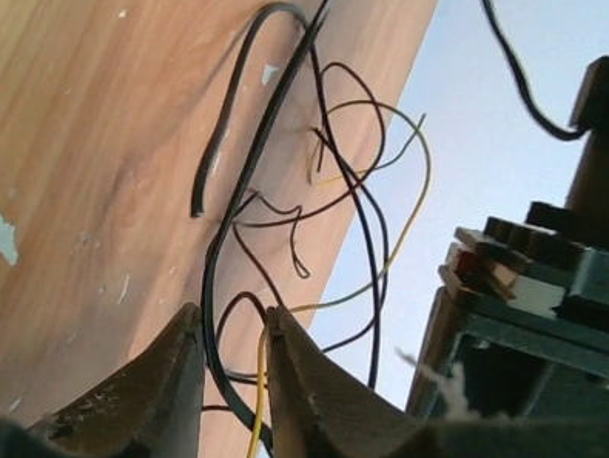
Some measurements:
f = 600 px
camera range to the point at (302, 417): 8.5 centimeters
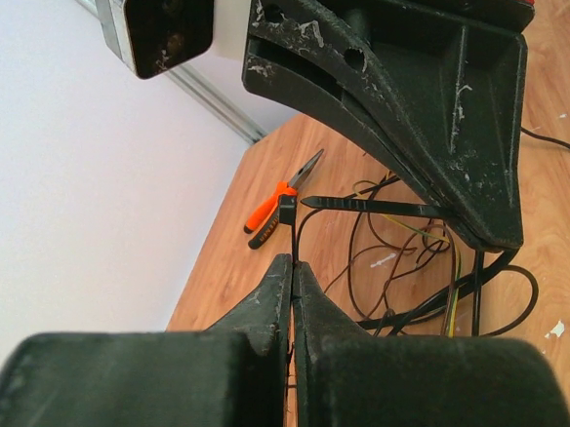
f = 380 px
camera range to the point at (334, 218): 42.0 centimeters
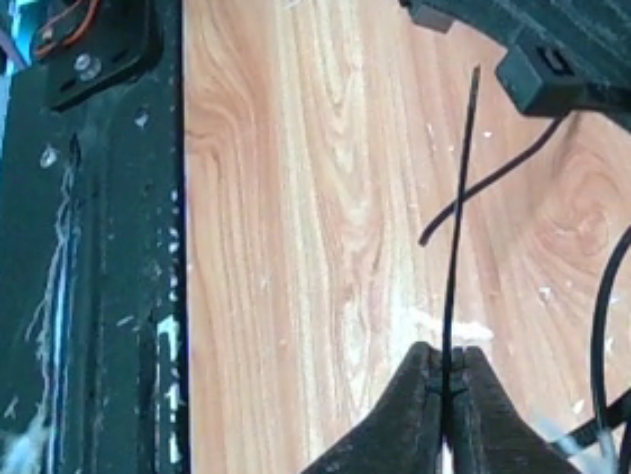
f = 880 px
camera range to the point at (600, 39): 11.1 centimeters
